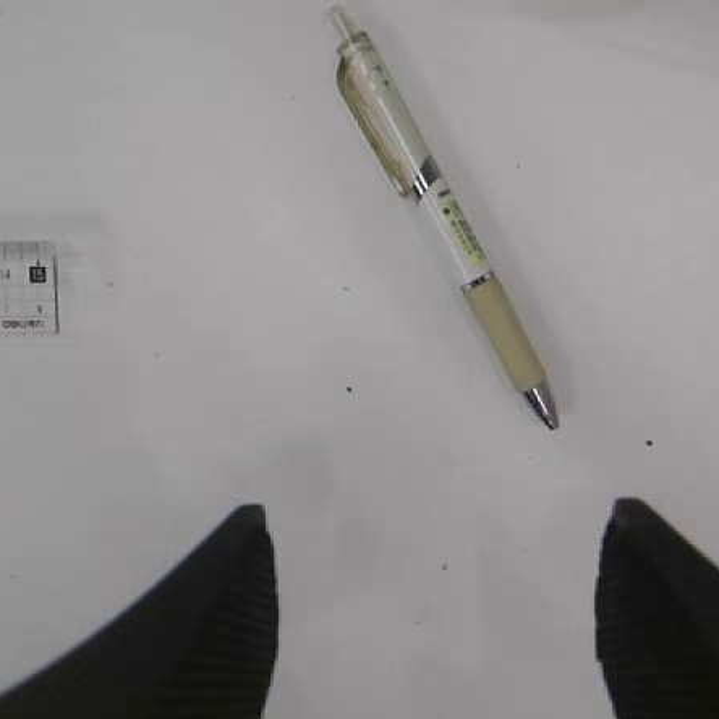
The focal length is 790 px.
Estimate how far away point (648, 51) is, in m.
0.255
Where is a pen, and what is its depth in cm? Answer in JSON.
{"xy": [370, 93], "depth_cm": 24.5}
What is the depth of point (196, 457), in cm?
26.5
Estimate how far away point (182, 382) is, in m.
0.263
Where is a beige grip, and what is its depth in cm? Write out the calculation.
Position in the image: (489, 300)
Opposite edges: (479, 284), (534, 387)
Apparent size = sqrt((534 - 479)^2 + (387 - 284)^2) = 117 px
True size: about 3.7 cm
Distance from the camera = focal length * true size / apparent size = 790 * 3.7 / 117 = 25.0 cm
